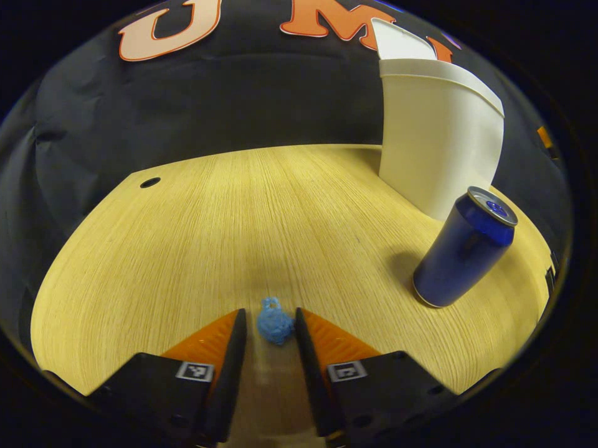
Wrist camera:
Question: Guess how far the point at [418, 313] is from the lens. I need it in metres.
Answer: 0.15 metres from the camera.

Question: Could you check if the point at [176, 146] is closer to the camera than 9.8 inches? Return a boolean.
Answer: false

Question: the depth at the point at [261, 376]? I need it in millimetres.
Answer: Around 104 millimetres.

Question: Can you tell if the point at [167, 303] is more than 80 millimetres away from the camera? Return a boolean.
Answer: true

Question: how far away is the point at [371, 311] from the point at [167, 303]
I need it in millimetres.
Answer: It comes to 192 millimetres.

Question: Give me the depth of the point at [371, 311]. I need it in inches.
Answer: 6 inches.

